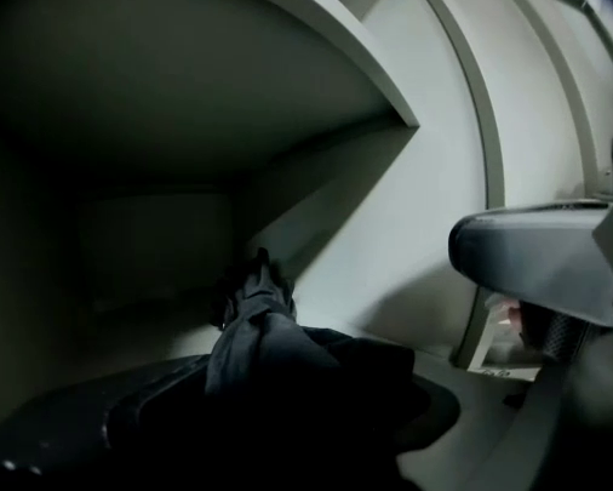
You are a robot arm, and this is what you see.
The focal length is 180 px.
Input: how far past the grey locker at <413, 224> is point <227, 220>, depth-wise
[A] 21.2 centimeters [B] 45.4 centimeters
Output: A
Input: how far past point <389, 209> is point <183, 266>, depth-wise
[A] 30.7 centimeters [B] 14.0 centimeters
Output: B
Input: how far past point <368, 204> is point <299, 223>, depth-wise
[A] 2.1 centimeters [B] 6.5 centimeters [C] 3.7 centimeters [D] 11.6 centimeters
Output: B
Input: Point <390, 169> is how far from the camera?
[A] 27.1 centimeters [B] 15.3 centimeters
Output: B
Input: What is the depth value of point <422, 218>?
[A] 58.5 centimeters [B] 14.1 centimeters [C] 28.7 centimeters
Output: B
